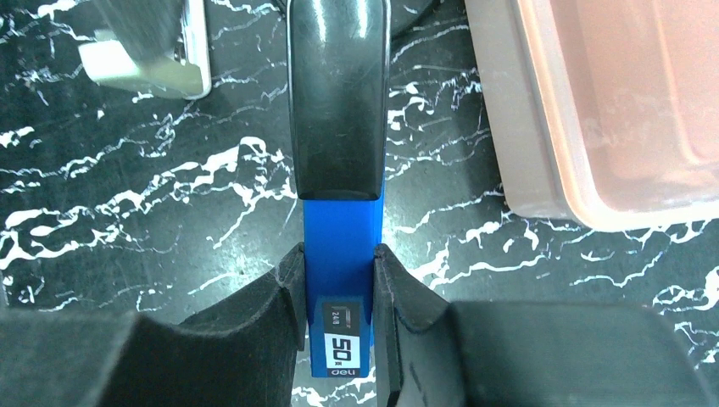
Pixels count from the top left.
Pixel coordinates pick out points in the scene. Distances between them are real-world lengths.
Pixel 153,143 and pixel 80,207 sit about 7 cm from each other.
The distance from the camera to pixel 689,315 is 29 cm.
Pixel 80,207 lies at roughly 28 cm from the camera.
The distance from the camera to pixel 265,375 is 7 cm.
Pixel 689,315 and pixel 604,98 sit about 24 cm from each other.
